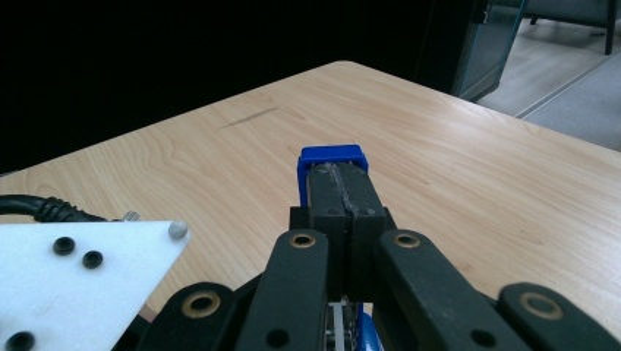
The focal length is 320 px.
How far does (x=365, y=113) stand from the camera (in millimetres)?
413

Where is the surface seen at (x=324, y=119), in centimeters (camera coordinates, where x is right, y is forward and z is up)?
(1.9, 40.5, 7.1)

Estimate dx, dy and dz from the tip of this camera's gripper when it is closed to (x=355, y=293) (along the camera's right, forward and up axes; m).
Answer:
(0.003, -0.032, -0.023)

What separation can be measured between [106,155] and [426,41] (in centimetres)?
126.1

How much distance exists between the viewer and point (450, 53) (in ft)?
4.185

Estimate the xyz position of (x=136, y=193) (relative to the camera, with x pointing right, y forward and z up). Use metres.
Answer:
(-0.166, 0.304, -0.018)

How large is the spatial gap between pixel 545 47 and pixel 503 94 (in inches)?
42.47

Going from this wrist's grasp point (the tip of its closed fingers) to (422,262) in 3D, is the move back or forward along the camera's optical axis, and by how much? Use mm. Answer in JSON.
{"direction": "back", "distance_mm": 49}

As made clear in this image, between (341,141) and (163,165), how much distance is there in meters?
0.196

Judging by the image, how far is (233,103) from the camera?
0.448 metres

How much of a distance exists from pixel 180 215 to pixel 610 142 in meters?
1.899

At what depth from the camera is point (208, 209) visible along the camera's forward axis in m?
0.283

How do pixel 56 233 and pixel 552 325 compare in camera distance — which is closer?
pixel 552 325

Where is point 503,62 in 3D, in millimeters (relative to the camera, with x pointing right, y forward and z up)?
(1074, 1756, 629)

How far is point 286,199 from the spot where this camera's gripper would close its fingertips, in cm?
18.2

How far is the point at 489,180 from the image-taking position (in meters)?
0.303

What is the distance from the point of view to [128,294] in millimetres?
79

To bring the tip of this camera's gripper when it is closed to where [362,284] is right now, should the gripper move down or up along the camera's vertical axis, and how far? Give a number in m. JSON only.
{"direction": "down", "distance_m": 0.021}

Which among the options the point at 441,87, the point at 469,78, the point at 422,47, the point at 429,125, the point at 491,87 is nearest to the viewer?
the point at 429,125

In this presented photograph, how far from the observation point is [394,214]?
272 millimetres

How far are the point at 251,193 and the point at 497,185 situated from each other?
0.758 ft

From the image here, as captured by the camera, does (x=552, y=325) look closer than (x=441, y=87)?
Yes

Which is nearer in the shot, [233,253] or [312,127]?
[233,253]

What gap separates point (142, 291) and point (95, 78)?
0.642 m

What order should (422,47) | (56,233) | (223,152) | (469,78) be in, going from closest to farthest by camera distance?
(56,233) → (223,152) → (422,47) → (469,78)

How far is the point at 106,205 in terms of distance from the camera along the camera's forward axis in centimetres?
29.2

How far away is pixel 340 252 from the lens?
8.0 centimetres
